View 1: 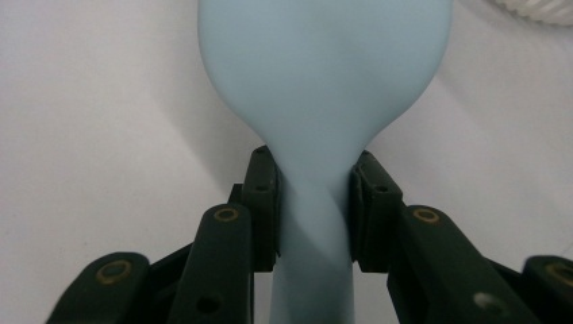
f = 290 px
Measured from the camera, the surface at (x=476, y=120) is 5.4 in away.
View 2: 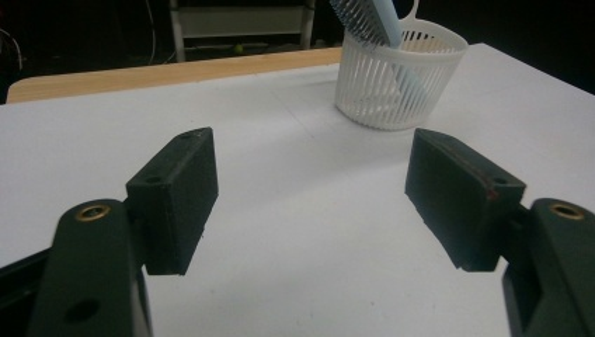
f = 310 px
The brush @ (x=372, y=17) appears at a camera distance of 10.4 in.
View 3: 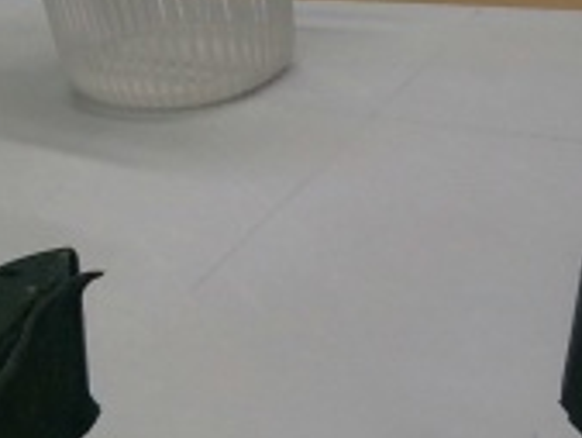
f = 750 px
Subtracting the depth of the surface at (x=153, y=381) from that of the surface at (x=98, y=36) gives 5.7 in.
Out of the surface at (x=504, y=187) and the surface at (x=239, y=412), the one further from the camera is the surface at (x=504, y=187).
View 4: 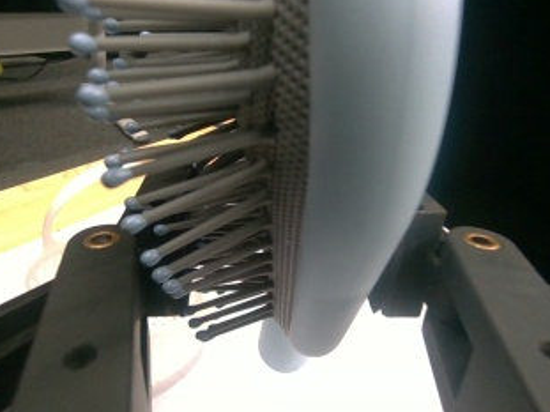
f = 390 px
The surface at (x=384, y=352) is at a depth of 14.5 in.
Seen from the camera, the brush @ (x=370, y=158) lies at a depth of 1.9 in.
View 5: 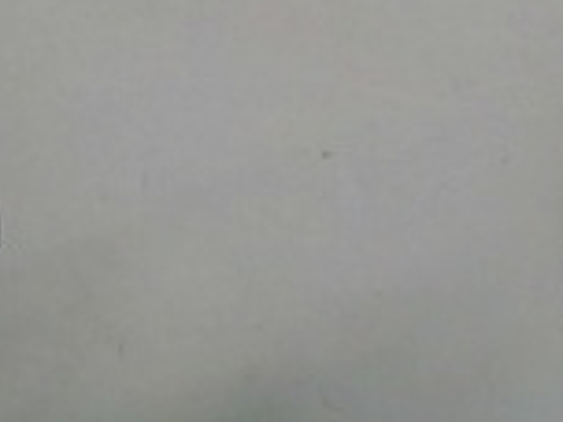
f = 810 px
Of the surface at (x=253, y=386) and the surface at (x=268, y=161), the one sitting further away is the surface at (x=268, y=161).
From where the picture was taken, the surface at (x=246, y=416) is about 5.5 in away.
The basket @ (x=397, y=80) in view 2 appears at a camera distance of 12.0 in.
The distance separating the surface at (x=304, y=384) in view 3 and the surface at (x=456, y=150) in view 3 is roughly 5.4 in.
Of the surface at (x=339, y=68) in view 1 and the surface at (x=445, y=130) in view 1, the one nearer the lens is the surface at (x=339, y=68) in view 1.
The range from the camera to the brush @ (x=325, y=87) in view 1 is 3.2 in.
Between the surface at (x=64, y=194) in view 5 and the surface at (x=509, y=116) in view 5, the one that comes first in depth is the surface at (x=64, y=194) in view 5.
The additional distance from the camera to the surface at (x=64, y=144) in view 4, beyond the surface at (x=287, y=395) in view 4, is 44.2 in.
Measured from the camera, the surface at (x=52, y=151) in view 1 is 5.1 in away.
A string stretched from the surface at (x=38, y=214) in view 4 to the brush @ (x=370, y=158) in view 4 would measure 16.6 in.
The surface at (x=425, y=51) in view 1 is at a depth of 3.1 in.
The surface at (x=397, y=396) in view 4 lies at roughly 13.4 in from the camera.
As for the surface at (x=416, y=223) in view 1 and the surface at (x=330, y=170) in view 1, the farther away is the surface at (x=330, y=170) in view 1.
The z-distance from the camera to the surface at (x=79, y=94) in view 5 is 7.4 in.
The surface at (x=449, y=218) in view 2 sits 3.5 in from the camera.
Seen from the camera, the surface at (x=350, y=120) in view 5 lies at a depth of 7.7 in.
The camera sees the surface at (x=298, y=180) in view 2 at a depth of 10.9 in.
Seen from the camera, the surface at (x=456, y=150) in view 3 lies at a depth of 11.9 in.
